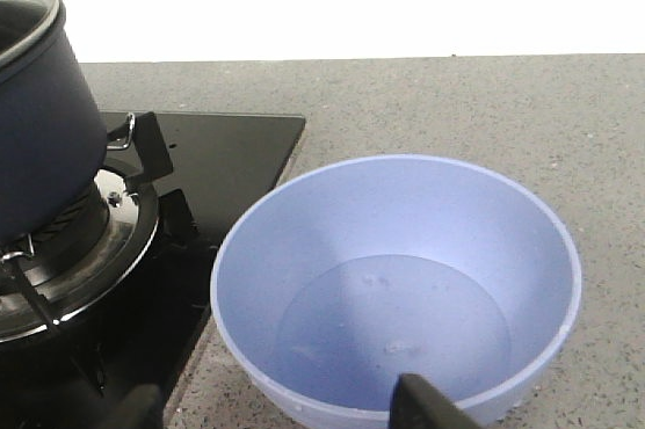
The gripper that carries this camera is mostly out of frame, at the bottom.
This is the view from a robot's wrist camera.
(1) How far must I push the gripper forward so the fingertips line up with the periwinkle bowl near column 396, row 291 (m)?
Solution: Around 0.176 meters forward.
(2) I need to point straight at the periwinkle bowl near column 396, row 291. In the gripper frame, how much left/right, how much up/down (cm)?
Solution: It's 6.4 centimeters to the right and 4.7 centimeters down in the gripper's frame.
